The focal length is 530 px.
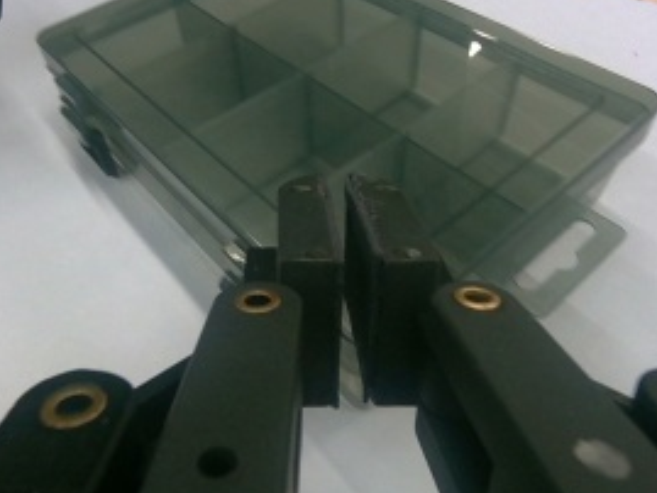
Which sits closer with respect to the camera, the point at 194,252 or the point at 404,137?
the point at 404,137

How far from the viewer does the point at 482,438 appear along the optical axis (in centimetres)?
6.0

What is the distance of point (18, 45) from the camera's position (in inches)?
11.43

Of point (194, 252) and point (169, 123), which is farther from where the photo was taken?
point (194, 252)

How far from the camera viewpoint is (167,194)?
185 mm

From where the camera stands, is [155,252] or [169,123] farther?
[155,252]

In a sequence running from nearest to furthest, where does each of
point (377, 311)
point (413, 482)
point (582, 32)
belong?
point (377, 311) < point (413, 482) < point (582, 32)

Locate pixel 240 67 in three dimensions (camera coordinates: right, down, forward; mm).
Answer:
(-38, -78, 225)

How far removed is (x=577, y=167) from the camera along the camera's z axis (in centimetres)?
15.5

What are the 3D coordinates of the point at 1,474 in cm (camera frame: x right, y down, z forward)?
(-3.2, 2.2, 5.0)

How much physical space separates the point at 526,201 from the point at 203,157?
9.5cm

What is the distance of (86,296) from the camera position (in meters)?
0.185

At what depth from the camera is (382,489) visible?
0.146 m

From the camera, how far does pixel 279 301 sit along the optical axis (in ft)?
0.239

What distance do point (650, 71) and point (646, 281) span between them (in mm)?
126

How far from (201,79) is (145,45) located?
27mm

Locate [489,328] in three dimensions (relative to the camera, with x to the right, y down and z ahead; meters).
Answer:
(0.020, 0.010, 0.068)

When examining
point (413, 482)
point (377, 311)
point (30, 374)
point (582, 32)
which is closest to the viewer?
point (377, 311)

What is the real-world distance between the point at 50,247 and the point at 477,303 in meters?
0.180

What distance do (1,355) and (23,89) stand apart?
6.26 inches

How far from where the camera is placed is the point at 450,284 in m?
0.078

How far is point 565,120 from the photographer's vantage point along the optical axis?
18.5 centimetres

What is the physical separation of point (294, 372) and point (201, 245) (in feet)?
0.446
